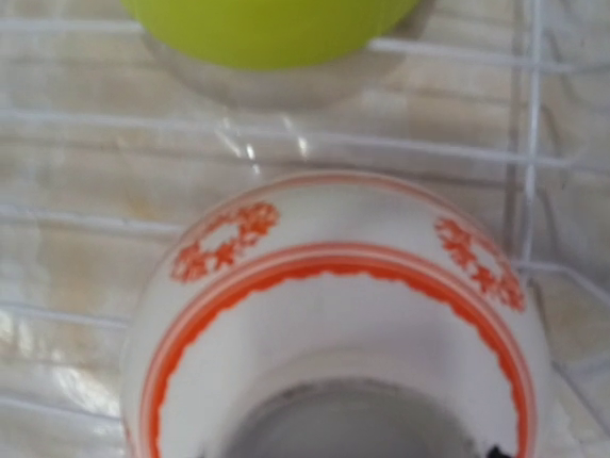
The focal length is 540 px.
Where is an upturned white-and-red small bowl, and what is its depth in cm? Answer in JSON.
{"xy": [341, 288], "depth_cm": 9.7}
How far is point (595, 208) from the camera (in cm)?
18.4
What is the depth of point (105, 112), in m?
0.180
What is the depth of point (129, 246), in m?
0.178
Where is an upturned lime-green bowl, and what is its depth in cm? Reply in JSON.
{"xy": [266, 0], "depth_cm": 12.3}
